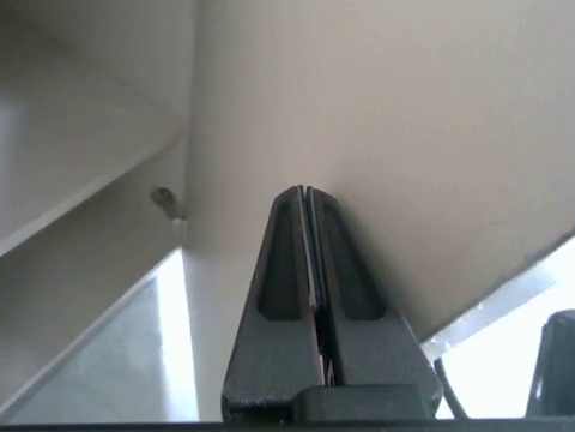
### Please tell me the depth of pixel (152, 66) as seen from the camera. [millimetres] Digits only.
425

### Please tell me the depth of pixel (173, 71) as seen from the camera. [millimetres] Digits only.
417

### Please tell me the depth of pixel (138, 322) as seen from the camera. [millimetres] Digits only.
665

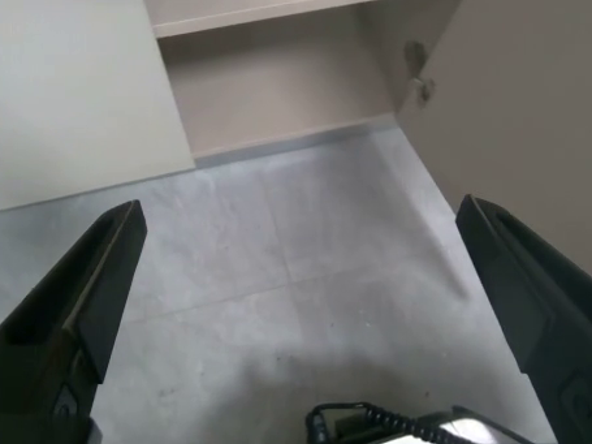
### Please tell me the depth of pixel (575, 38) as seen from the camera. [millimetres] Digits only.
383

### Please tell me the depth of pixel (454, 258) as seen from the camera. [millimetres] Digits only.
800

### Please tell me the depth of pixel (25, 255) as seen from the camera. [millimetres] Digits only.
694

